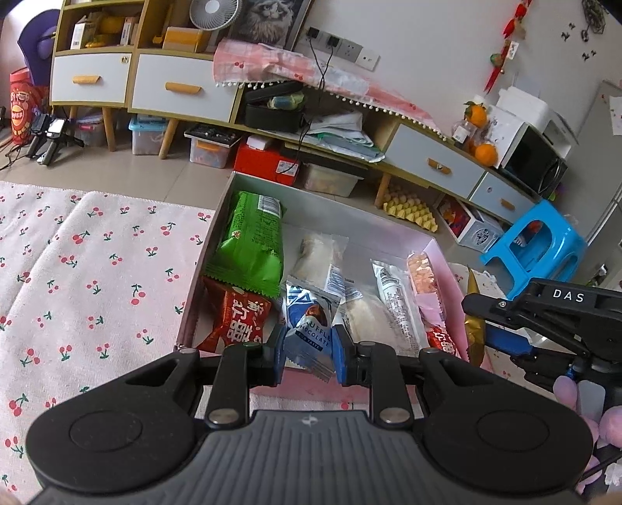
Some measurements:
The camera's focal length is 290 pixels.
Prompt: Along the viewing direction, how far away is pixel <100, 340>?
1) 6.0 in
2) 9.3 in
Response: 1)

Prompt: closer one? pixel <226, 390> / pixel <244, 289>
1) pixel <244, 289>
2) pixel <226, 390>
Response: 2)

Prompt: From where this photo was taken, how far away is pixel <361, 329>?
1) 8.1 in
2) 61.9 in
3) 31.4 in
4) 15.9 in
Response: 1)

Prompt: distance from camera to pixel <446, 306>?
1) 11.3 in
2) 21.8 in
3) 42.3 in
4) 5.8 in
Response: 1)

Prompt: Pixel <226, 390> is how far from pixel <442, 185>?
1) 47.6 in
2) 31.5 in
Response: 1)

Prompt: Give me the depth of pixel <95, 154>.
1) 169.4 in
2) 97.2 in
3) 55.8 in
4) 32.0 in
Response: 4)

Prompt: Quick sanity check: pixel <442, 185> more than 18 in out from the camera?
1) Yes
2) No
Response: 1)

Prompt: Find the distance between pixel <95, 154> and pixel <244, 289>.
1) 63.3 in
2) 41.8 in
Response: 2)

